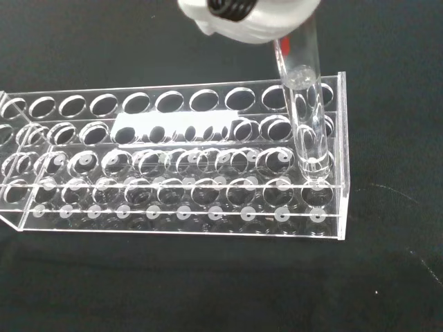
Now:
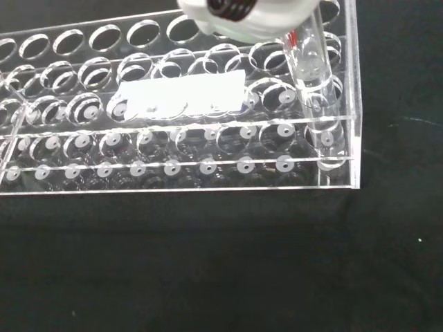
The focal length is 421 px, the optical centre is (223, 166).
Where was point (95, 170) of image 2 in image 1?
[114, 211]
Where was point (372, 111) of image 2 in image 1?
[356, 173]
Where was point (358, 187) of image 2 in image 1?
[343, 238]
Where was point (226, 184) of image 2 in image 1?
[230, 229]
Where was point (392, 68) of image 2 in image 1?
[374, 136]
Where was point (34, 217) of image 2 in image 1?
[58, 251]
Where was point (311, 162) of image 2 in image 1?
[305, 216]
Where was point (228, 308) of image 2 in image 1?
out of view
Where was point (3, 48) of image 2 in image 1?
[43, 104]
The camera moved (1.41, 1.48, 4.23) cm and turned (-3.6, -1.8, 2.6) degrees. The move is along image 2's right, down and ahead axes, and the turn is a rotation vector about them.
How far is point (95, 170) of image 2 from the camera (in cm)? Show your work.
In image 1: (114, 211)
Lens distortion: small
With the camera's turn undone = (114, 211) rotated by (3.6, 1.8, -2.6) degrees = (130, 189)
Shift in x = 130 - 95 = 35 px
Pixels from centre = 130 - 223 = -93 px
Depth = (focal length * move right - pixels from centre * move ahead) / shift = (421 * 1.41 - (-93) * 4.23) / 35 = (593.61 - (-393.39)) / 35 = 987 / 35 = 28.2 cm
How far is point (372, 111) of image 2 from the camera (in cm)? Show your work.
In image 1: (356, 173)
Lens distortion: small
With the camera's turn undone = (356, 173) rotated by (3.6, 1.8, -2.6) degrees = (370, 140)
Shift in y = 140 - 111 = 29 px
Pixels from centre = 140 - 166 = -26 px
Depth = (focal length * move down - pixels from centre * move ahead) / shift = (421 * 1.48 - (-26) * 4.23) / 29 = (623.08 - (-109.98)) / 29 = 733.06 / 29 = 25.3 cm
